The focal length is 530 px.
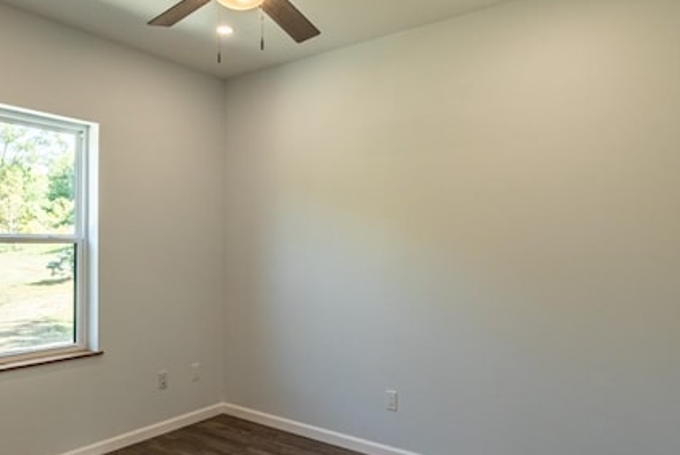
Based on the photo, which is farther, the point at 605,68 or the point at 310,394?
the point at 310,394

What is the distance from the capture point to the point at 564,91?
9.99ft

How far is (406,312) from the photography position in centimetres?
350

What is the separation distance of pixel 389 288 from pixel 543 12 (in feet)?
6.08

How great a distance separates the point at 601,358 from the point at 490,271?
28.1 inches

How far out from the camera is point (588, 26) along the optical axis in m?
2.99

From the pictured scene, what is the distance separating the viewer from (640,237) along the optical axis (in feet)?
9.31

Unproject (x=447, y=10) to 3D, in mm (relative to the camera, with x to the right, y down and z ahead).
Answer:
(631, -1306, 3296)

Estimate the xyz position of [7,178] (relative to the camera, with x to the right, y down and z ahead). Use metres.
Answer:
(-2.08, -0.31, 3.08)

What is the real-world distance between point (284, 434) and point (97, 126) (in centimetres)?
262

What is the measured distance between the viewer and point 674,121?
2783 millimetres

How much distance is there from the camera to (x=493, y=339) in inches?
126

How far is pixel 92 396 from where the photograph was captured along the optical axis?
133 inches

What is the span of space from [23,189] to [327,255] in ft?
6.91

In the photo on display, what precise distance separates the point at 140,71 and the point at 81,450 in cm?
269

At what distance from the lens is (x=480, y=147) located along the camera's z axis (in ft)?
10.8

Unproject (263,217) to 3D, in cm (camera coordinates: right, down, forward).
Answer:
(-63, -8, 423)

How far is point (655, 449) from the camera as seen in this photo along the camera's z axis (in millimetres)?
2762

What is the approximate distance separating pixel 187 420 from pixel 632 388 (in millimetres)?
3031

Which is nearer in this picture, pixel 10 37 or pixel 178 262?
pixel 10 37

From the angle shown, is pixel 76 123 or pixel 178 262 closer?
pixel 76 123
